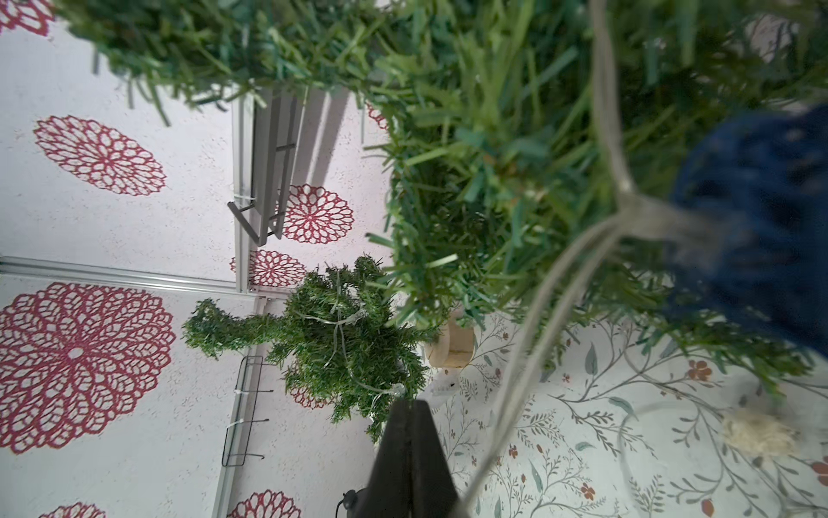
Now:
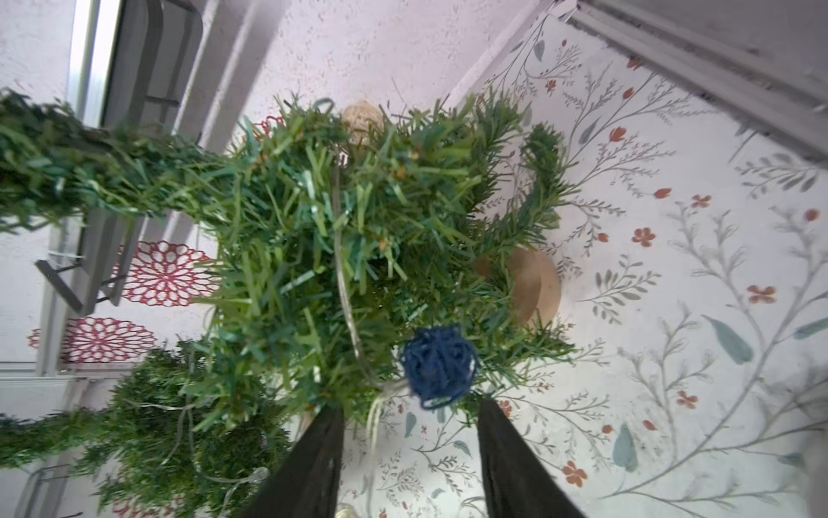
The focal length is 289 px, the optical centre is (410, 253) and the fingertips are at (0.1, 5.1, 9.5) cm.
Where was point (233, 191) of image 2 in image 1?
[414, 39]
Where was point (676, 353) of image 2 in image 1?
out of view
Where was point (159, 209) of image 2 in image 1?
[332, 78]
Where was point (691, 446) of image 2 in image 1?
out of view
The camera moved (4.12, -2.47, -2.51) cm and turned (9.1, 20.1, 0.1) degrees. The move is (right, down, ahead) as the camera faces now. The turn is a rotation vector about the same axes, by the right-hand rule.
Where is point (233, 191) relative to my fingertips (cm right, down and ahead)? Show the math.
Match in image 1: (414, 39)
Lens distortion: small
Corrected for the turn = (414, 39) rotated by (-9.1, -20.1, -0.1) degrees = (313, 94)
Disparity in y = 94 - 191 = -97 px
Pixels from centre = 94 - 253 = -159 px
Depth = (focal length · move down - pixels from centre · move ahead) / disparity = (289 · (-2.47) - (-159) · (-2.51)) / (-97) = (-713.83 - 399.09) / (-97) = -1112.92 / (-97) = 11.5 cm
Right of the camera = (x - centre x) · depth / focal length = (233 - 410) · 11.5 / 289 = -7.0 cm
Down from the camera = (y - centre y) · depth / focal length = (191 - 253) · 11.5 / 289 = -2.5 cm
From the fingertips = (right, down, depth) - fingertips = (-7.0, -2.5, 11.5) - (0.1, 5.1, 9.5) = (-7.1, -7.6, 2.0) cm
Is that point where the fingertips would close? no
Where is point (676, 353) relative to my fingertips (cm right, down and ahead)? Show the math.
Match in image 1: out of view, so can't triangulate
Depth ≈ 23.1 cm
Right of the camera ≈ 21.3 cm
Down from the camera ≈ 7.5 cm
From the fingertips = (right, down, depth) - fingertips = (21.3, 7.5, 23.1) - (0.1, 5.1, 9.5) = (21.2, 2.4, 13.6) cm
Is that point where the fingertips would close? no
